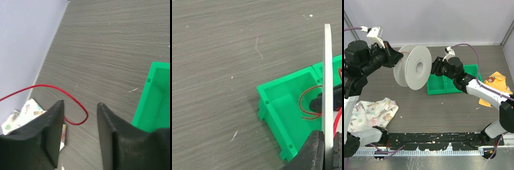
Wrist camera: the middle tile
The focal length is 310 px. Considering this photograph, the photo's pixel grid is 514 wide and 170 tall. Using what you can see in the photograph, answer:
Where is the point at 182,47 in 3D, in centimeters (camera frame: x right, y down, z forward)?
(-14.3, -7.4, 66.6)

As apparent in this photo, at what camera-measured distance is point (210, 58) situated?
26.07 inches

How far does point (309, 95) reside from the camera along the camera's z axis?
24.60 inches

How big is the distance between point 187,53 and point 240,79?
0.114 m

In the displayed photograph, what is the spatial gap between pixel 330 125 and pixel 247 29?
602mm

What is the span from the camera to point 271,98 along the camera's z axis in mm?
615

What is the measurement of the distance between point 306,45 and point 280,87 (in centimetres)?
17.1

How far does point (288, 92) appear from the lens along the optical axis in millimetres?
636

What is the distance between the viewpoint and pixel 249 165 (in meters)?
0.571

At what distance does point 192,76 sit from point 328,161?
556 millimetres

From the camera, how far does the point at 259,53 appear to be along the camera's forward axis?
0.684m

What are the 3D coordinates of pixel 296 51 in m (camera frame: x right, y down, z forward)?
(0.091, -0.077, 0.701)

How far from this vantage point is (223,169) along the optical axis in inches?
22.17

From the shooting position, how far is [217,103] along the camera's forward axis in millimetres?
619

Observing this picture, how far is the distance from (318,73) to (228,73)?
0.187 m

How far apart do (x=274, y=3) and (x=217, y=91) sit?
0.270 metres

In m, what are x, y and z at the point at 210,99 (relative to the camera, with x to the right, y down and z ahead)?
(-0.085, 0.028, 0.622)

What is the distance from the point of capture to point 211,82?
0.637 metres
